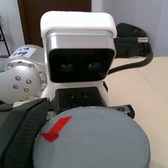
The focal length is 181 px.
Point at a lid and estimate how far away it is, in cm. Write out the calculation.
Pixel: (93, 156)
Endpoints: (33, 153), (149, 153)
Size in pixels = 149 - 33 = 116 px
Real size ~ 4.7 cm
Depth = focal length * real size / size in pixels = 181 * 4.7 / 116 = 7.3 cm
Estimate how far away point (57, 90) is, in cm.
14.1
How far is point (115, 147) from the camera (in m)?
0.072
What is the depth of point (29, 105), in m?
0.076
